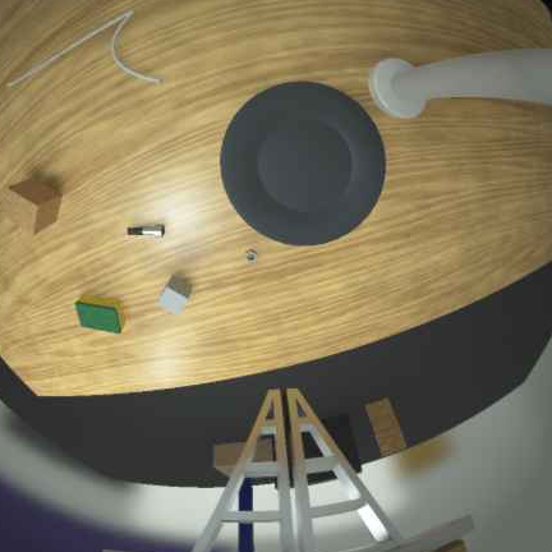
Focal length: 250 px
between the nut at (252, 258) and the bolt at (147, 230) which is further from camera
nut
what depth is the block at (175, 295) at
Report lengths in m. A rough figure will do. Digits only.
0.35
distance camera the plate at (303, 164)
Report lengths in m. A rough figure will do. Digits only.
0.31
